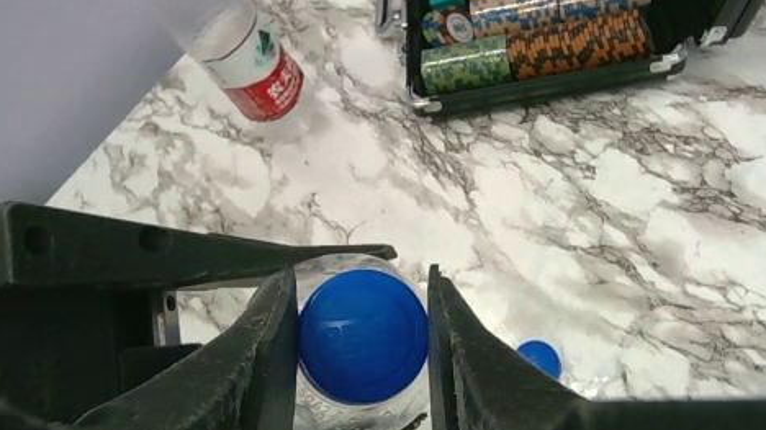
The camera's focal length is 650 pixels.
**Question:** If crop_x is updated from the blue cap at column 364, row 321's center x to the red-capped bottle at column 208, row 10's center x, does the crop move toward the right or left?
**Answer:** left

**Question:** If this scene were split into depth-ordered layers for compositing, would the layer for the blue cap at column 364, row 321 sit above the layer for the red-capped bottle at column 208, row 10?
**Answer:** yes

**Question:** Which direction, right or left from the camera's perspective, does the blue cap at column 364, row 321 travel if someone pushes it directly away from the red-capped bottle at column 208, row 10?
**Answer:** right

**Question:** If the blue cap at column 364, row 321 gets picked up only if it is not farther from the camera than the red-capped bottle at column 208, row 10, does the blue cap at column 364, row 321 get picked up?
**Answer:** yes

